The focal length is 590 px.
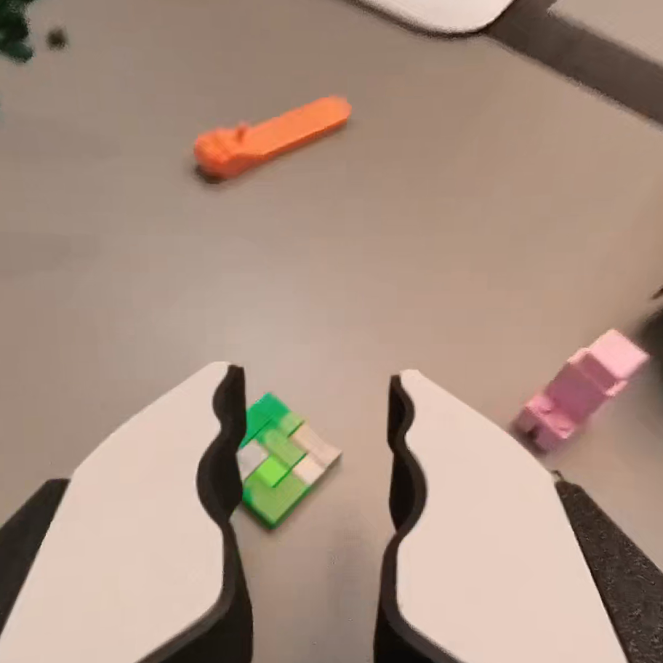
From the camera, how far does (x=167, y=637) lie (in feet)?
0.21

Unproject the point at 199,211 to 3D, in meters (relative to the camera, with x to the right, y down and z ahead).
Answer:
(-0.053, -0.044, 0.240)

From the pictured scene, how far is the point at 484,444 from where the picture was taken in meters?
0.10

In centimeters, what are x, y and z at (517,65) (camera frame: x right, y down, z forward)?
(9.0, -12.6, 31.6)

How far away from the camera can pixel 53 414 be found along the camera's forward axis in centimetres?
18.4

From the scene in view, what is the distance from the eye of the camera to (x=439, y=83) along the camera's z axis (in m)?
0.30

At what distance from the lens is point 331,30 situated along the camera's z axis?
0.32 metres

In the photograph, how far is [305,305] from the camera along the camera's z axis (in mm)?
219

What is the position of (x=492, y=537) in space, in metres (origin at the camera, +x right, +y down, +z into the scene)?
(0.022, 0.030, 0.080)

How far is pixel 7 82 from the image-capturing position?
270 mm

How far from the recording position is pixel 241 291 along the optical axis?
8.66 inches

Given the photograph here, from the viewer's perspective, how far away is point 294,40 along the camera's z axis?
1.013 ft
